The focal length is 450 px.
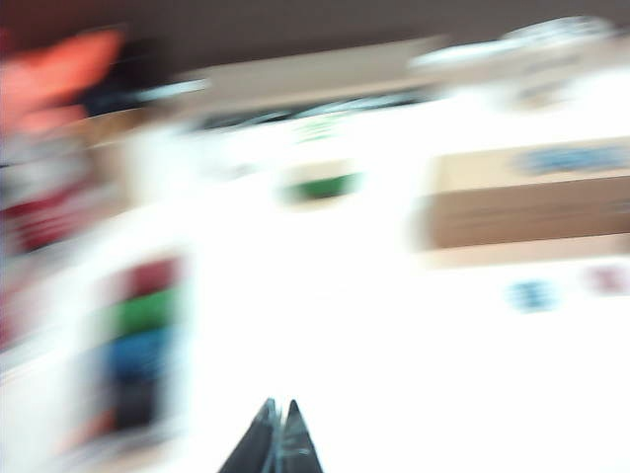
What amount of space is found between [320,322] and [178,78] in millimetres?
560

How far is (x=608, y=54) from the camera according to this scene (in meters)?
0.71

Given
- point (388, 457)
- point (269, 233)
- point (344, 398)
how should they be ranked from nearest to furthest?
point (388, 457), point (344, 398), point (269, 233)

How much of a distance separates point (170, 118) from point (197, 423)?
533mm

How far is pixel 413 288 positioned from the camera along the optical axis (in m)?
0.41

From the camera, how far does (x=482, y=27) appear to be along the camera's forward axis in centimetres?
71.6

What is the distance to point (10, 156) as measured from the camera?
15.45 inches

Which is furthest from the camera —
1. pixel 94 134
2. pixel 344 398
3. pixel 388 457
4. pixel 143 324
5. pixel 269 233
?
pixel 94 134

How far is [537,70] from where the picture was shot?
0.58 m

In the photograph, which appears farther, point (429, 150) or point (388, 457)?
point (429, 150)

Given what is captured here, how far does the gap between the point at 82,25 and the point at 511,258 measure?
0.70 m

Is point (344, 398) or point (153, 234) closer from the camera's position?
point (344, 398)

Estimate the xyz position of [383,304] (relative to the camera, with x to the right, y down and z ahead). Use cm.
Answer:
(6.1, 6.0, 39.6)

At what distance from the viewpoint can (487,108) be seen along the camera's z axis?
63.3 cm

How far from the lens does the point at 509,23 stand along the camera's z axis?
2.340ft

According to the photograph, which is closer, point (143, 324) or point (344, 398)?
point (344, 398)

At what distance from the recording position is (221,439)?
317mm

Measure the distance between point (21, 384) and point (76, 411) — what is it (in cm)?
6.4

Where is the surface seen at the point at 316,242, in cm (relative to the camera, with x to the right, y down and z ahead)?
(0.2, 0.6, 46.7)

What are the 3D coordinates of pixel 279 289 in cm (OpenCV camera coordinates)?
(-3.3, 5.0, 42.2)

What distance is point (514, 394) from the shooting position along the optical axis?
32.1cm

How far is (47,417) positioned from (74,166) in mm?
268

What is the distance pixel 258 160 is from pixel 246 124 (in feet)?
0.36
